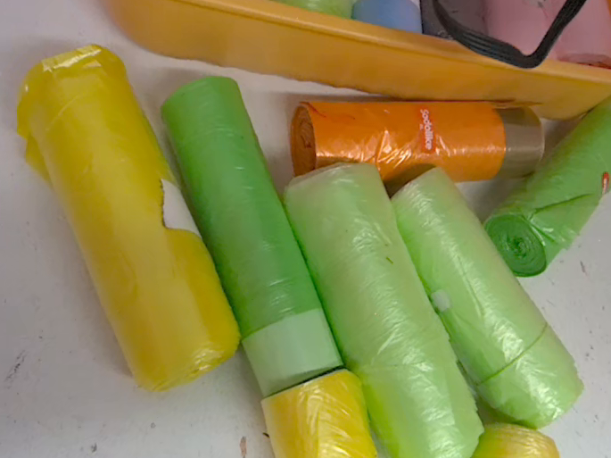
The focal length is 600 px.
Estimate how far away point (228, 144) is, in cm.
28.5
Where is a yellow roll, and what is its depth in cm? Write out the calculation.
Position in the image: (84, 126)
Endpoints: (50, 59), (198, 375)
Size in the image = sqrt((198 - 50)**2 + (375 - 59)**2) = 349 px
Physical size ~ 14.3 cm
Depth = focal length * physical size / size in the image = 600 * 14.3 / 349 = 24.6 cm
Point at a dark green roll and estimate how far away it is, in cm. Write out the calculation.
Position in the image: (238, 215)
Endpoints: (191, 83), (303, 382)
Size in the image = sqrt((303 - 191)**2 + (382 - 83)**2) = 319 px
Physical size ~ 14.4 cm
Depth = focal length * physical size / size in the image = 600 * 14.4 / 319 = 27.1 cm
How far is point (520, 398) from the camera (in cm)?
30.2
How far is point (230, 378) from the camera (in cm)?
29.1
